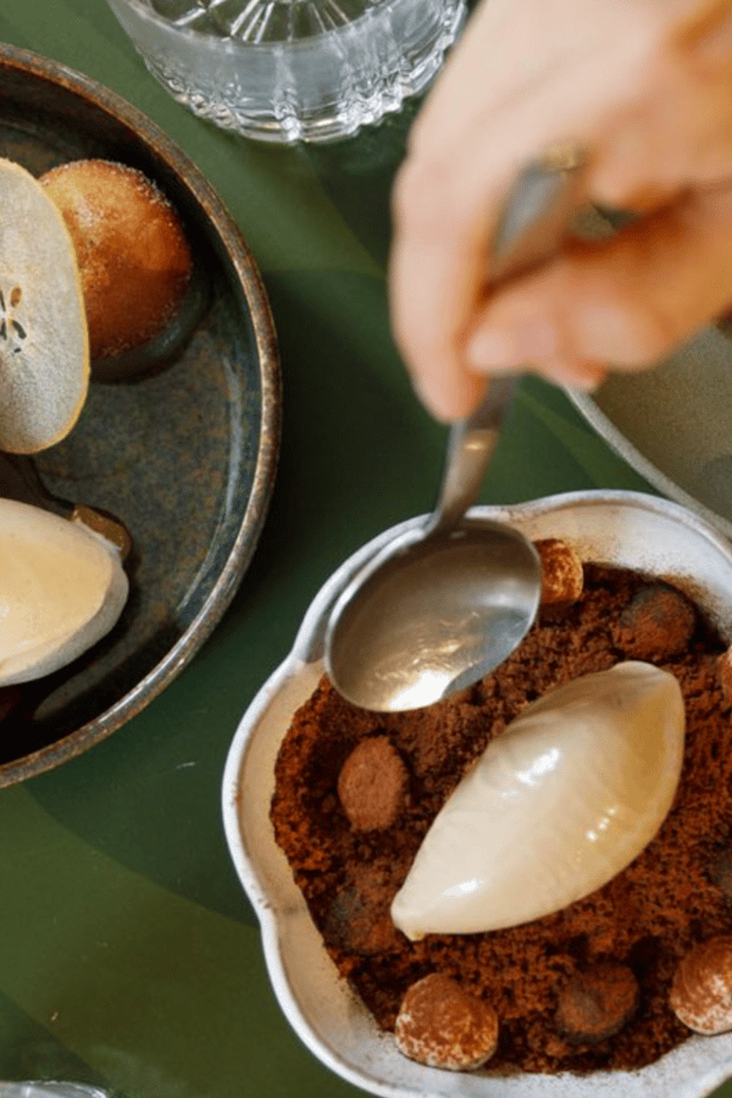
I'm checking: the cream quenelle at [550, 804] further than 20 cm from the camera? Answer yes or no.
Yes.

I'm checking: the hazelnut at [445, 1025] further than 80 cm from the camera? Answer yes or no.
No.

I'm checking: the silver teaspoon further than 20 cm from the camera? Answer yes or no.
Yes.

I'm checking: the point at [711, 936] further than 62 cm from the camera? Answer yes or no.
No.

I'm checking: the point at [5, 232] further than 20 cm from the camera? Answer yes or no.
Yes.

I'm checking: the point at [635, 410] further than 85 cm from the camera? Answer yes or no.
No.

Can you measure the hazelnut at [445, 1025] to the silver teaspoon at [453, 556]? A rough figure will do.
9 cm.

